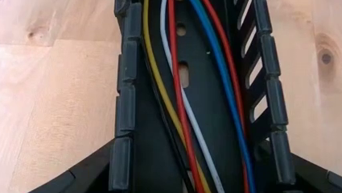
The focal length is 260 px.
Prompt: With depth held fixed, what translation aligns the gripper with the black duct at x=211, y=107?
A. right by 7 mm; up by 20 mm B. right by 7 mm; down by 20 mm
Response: A

